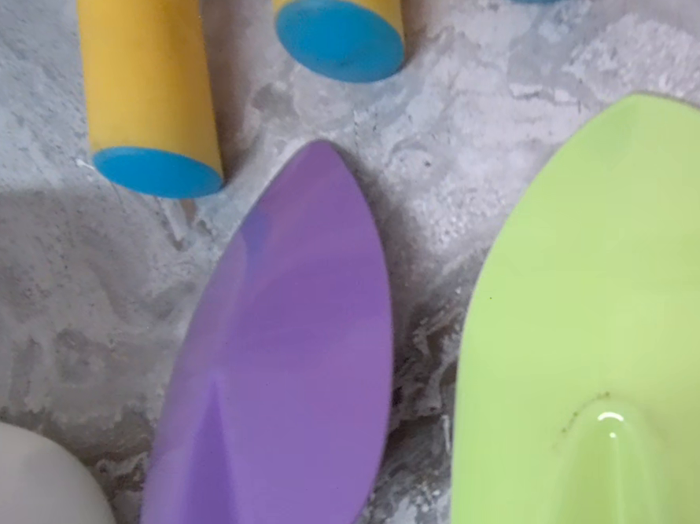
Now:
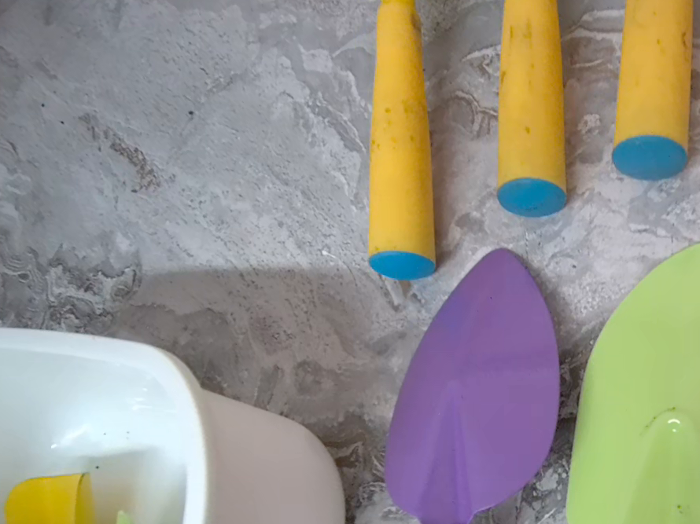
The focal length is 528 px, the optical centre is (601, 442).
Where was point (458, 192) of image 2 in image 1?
[253, 52]
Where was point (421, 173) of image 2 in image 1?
[169, 13]
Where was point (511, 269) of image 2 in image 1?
[332, 174]
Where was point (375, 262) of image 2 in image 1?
[104, 169]
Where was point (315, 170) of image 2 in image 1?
[57, 34]
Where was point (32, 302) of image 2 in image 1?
out of view
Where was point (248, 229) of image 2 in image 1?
out of view
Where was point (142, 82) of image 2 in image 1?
out of view
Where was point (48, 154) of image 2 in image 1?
out of view
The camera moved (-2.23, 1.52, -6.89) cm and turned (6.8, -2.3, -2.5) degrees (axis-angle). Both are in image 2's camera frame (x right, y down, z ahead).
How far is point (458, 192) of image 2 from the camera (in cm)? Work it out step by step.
Match in image 1: (253, 52)
Lens distortion: small, but non-square pixels can throw off triangulation
Depth by eye ≈ 22.4 cm
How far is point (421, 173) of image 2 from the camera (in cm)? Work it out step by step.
Match in image 1: (169, 13)
Lens distortion: small, but non-square pixels can throw off triangulation
Depth by eye ≈ 20.9 cm
